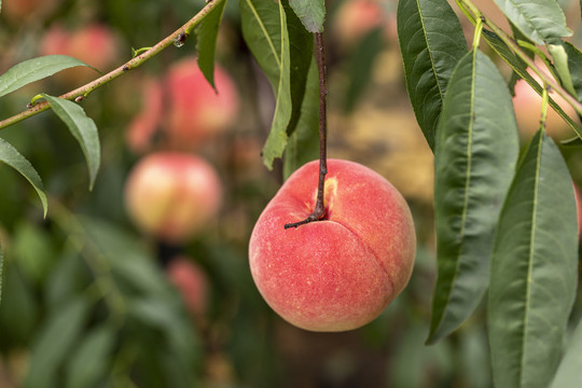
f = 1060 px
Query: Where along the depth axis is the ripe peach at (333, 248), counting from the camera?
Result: Approx. 48.4 centimetres
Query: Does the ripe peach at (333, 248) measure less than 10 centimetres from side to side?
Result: Yes
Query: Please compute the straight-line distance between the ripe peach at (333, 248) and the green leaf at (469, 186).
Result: Approx. 8.3 centimetres
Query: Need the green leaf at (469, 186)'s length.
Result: Approx. 11.3 centimetres
